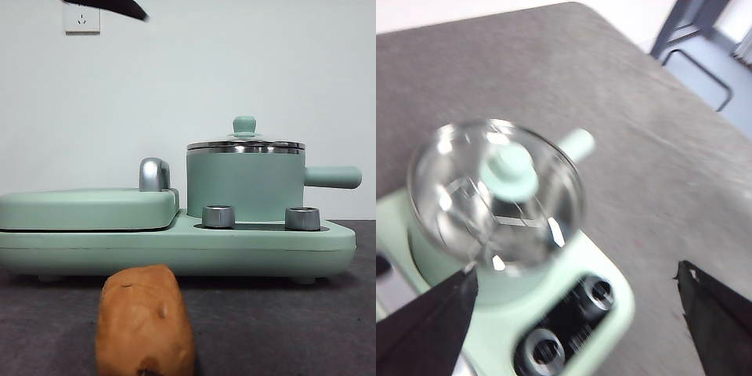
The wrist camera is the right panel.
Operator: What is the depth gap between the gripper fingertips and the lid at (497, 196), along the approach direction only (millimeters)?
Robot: 192 mm.
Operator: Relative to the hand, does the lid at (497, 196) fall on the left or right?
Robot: That's left.
